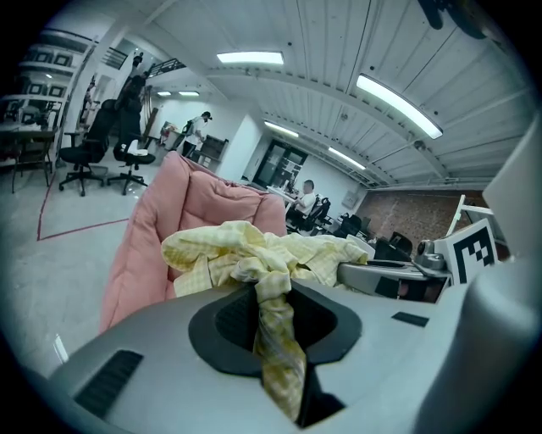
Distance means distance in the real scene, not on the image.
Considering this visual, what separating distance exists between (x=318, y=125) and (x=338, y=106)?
1148mm

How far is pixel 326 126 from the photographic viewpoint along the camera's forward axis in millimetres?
2880

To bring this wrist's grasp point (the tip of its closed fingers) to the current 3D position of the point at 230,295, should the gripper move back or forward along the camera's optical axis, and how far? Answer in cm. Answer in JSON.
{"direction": "back", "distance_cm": 3.4}

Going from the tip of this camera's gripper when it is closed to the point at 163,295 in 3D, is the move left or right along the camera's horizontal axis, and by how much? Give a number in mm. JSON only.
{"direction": "left", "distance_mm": 367}

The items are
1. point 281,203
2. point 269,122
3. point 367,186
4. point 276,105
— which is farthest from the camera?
point 367,186

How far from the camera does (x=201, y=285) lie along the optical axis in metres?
0.104

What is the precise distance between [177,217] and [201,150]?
12.906 ft

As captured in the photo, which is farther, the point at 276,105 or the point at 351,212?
the point at 351,212

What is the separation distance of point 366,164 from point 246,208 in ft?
14.113

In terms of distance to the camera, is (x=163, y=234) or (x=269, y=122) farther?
(x=269, y=122)

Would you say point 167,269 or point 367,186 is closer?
point 167,269

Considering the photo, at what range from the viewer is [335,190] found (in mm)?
4421

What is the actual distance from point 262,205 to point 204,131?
413.6 cm

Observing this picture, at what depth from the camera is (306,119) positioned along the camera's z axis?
9.867ft

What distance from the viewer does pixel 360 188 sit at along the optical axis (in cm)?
423.5

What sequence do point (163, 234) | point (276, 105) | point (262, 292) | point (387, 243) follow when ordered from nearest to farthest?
point (262, 292)
point (163, 234)
point (387, 243)
point (276, 105)

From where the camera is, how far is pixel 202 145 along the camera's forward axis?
10.838 feet

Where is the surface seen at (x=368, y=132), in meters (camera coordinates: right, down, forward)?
(2.091, -1.825, 2.097)

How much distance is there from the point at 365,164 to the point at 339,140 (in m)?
1.113

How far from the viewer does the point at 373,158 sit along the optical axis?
9.490ft

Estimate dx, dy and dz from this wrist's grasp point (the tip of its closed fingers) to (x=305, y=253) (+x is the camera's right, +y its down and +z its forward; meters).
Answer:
(0.029, -0.011, 0.030)

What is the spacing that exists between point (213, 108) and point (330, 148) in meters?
3.800

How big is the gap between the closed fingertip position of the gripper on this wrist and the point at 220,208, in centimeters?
51.1

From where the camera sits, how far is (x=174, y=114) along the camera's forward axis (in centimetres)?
311.8

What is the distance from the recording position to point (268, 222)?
644mm

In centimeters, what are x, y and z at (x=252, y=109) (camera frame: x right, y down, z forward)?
(-60.3, -326.3, 322.5)

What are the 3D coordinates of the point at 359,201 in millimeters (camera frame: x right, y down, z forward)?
(3312, -579, 4325)
